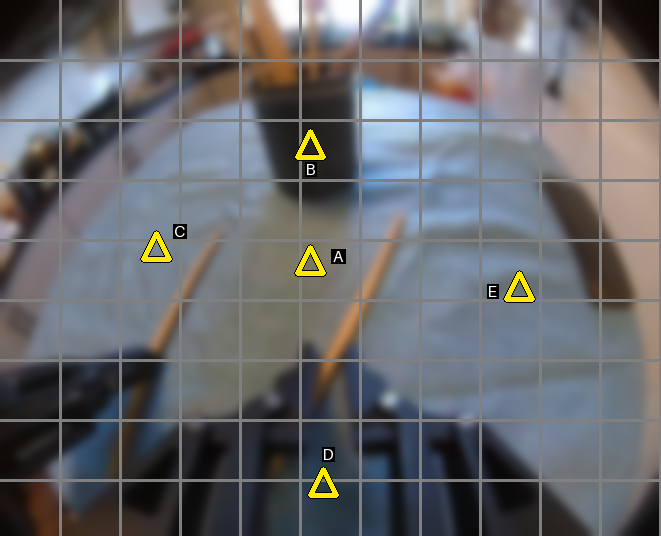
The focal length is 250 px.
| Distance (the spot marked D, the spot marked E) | 16.7 cm |
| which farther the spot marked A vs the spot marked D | the spot marked A |
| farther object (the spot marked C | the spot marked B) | the spot marked C |
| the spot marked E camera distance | 13.5 cm |
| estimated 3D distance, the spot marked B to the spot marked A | 8.1 cm |
